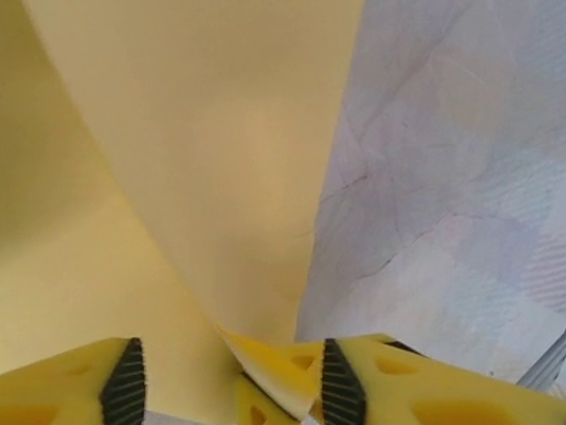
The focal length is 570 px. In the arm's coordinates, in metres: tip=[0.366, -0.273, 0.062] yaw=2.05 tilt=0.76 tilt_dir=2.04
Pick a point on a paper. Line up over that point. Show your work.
Paper: at (144, 5)
Where the gripper would land: (97, 256)
Gap right in the picture ≈ 0.015 m
Gap up in the picture ≈ 0.051 m
Picture right, in the arm's axes = (cos(yaw), sin(yaw)) = (cos(2.05), sin(2.05)) = (-0.461, 0.887)
Picture up, in the arm's axes = (-sin(yaw), cos(yaw)) = (-0.887, -0.461)
Move = gap right × picture right + gap up × picture up = 0.015 × (-0.461, 0.887) + 0.051 × (-0.887, -0.461) = (-0.052, -0.010) m
New position = tip + move = (0.366, -0.273) + (-0.052, -0.010) = (0.314, -0.283) m
Distance to move = √((-0.052)² + (-0.010)²) = 0.053 m
Lined up before the move (within 0.02 m)? 0.053 ≥ 0.02, so no
